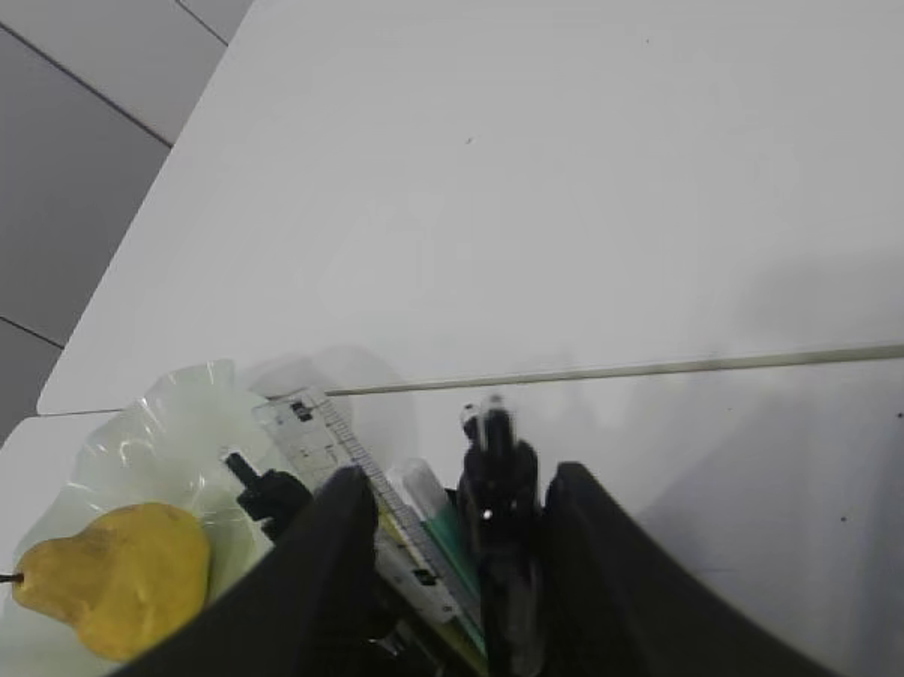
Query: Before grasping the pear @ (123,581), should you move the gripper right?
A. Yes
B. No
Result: B.
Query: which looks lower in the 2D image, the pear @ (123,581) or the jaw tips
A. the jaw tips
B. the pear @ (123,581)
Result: B.
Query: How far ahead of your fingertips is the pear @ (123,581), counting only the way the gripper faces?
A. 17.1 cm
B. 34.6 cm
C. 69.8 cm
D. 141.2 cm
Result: A.
